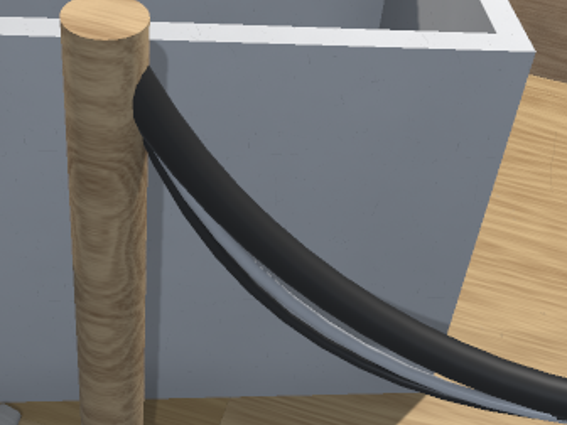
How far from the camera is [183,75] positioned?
37.0 cm

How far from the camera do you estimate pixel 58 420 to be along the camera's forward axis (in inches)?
19.36

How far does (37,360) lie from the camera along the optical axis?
1.564ft

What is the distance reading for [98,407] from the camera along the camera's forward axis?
1.195ft

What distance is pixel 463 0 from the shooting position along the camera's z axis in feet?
1.403

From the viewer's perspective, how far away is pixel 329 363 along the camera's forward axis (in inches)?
19.76

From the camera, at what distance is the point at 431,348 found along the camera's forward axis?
1.025 ft
